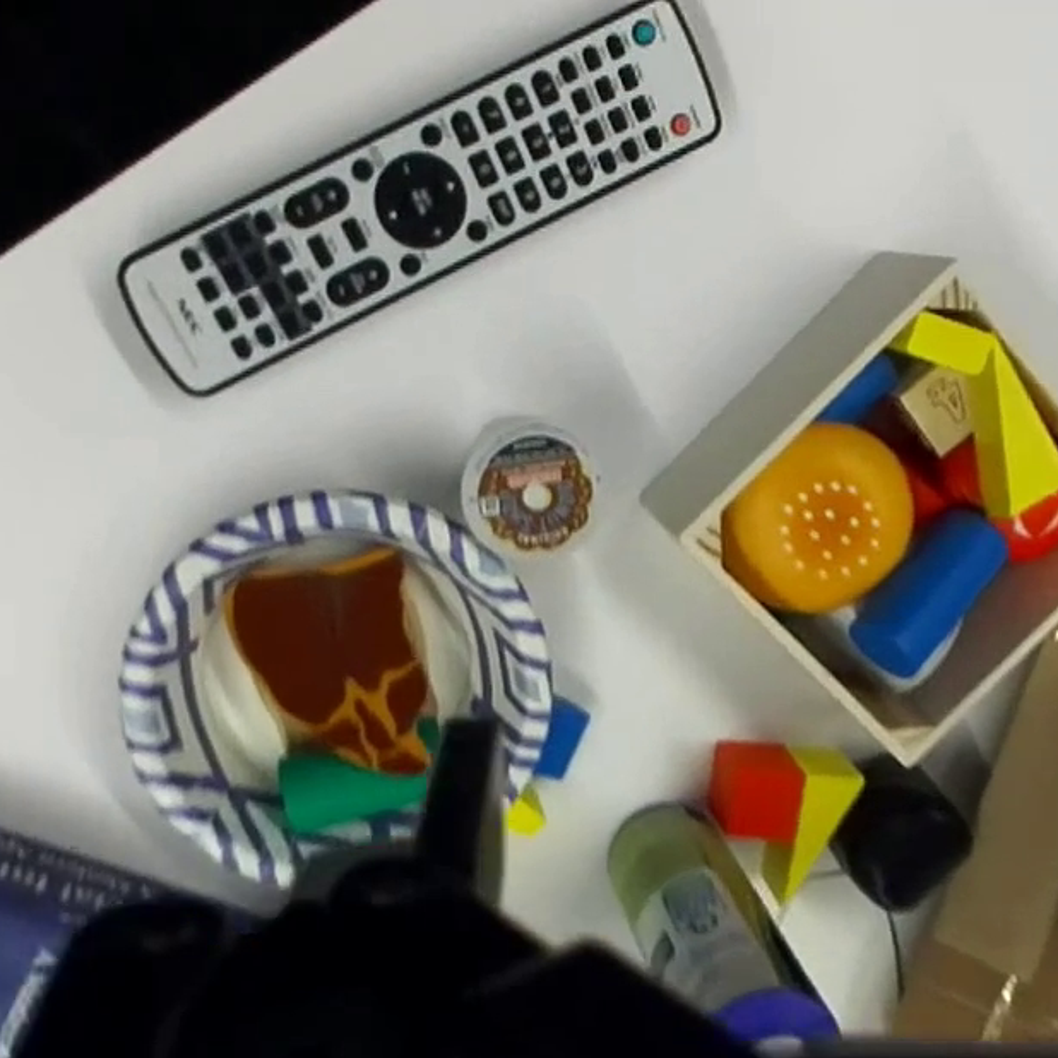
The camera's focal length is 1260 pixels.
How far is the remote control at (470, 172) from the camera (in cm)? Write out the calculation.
Physical span ~ 20.9 cm
Opposite edges: (144, 338), (700, 57)
Apparent span = sqrt((700 - 144)**2 + (338 - 57)**2) = 623 px
Depth = focal length * physical span / apparent span = 1260 * 20.9 / 623 = 42.3 cm
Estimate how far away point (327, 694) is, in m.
0.415
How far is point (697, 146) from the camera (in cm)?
43.8
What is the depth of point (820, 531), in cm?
44.9
